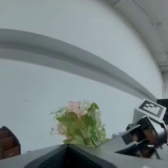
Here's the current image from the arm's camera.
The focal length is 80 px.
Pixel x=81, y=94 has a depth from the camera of 772 mm.
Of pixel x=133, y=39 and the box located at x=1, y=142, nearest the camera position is the box located at x=1, y=142.
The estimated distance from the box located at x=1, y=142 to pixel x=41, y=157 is 346 mm.
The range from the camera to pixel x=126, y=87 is 1280 mm.
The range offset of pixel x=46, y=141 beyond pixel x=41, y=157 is 438 mm.
